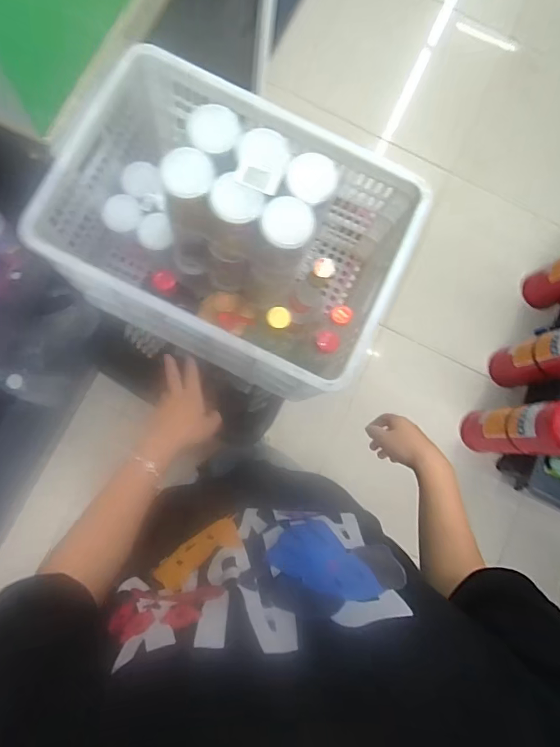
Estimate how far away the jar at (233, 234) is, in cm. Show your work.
Edges: (235, 173), (217, 288)
Actual size ≈ 16.3 cm
Size in the image = √((235 - 217)² + (288 - 173)²) = 116 px
Focal length ≈ 450 px
Depth = focal length · actual size / size in the image = 450 · 16.3 / 116 = 63.2 cm
